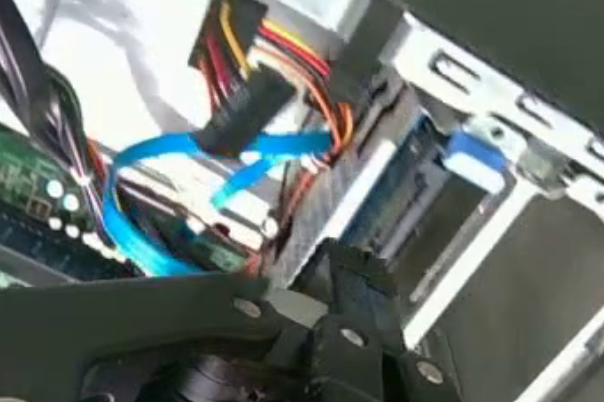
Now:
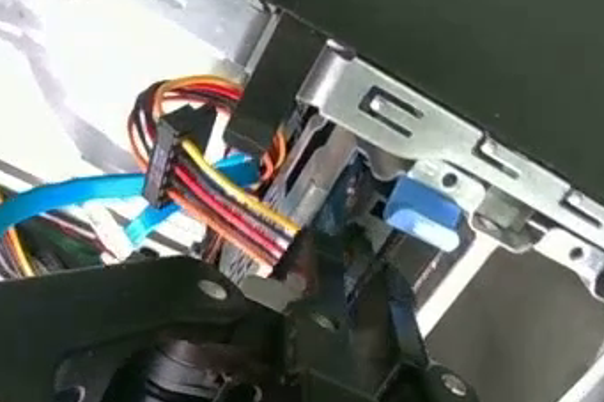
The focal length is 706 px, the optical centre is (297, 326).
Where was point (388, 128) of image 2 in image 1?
[450, 86]
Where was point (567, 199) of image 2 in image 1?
[592, 145]
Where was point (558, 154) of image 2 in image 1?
[585, 106]
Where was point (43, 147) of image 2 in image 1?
[134, 132]
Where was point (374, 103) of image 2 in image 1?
[440, 64]
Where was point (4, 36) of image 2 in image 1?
[108, 33]
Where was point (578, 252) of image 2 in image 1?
[602, 196]
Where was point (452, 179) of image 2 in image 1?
[499, 133]
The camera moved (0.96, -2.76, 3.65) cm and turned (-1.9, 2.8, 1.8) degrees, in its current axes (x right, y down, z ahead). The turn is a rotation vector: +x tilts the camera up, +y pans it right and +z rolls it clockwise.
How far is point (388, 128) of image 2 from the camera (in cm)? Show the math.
Match in image 1: (450, 86)
Lens distortion: small
With the camera's turn undone = (450, 86) rotated by (1.9, -2.8, -1.8) degrees = (408, 58)
Disparity in y = 58 - 128 = -70 px
Pixels from centre = 58 - 326 = -268 px
Depth = (focal length * move down - pixels from centre * move ahead) / disparity = (706 * (-2.76) - (-268) * 3.65) / (-70) = (-1948.56 - (-978.2)) / (-70) = -970.36 / (-70) = 13.9 cm
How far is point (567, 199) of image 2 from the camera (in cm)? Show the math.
Match in image 1: (592, 145)
Lens distortion: small
With the camera's turn undone = (592, 145) rotated by (1.9, -2.8, -1.8) degrees = (549, 115)
Disparity in y = 115 - 199 = -84 px
Pixels from centre = 115 - 326 = -211 px
Depth = (focal length * move down - pixels from centre * move ahead) / disparity = (706 * (-2.76) - (-211) * 3.65) / (-84) = (-1948.56 - (-770.15)) / (-84) = -1178.41 / (-84) = 14.0 cm
